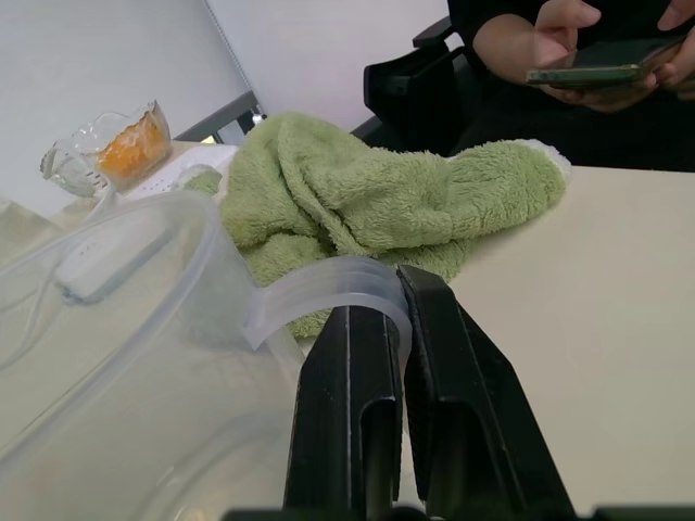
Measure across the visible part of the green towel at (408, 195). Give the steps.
Physical size ≈ 16.7 cm
Edge pixels: (222, 201), (562, 191)
Size in pixels = √((562 - 222)² + (201 - 191)²) = 340 px
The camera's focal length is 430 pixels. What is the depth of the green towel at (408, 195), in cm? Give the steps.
Distance = focal length · physical size / size in pixels = 430 · 16.7 / 340 = 21.1 cm
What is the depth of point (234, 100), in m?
0.88
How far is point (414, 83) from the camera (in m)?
0.75
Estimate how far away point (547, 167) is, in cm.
20.0
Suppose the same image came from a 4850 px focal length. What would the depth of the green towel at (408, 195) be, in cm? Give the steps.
Distance = focal length · physical size / size in pixels = 4850 · 16.7 / 340 = 238.2 cm
